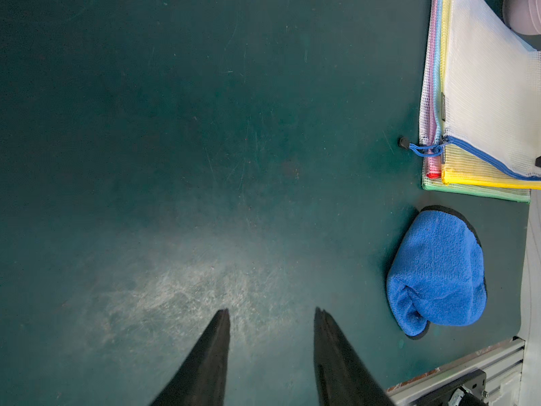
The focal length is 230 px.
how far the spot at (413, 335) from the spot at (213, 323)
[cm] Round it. about 33 cm
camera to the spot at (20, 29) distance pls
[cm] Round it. about 14 cm
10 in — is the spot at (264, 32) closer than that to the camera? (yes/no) yes
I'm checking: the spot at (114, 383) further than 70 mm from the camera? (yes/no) yes
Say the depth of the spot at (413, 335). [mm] about 302 mm
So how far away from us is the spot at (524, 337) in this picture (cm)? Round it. about 50 cm
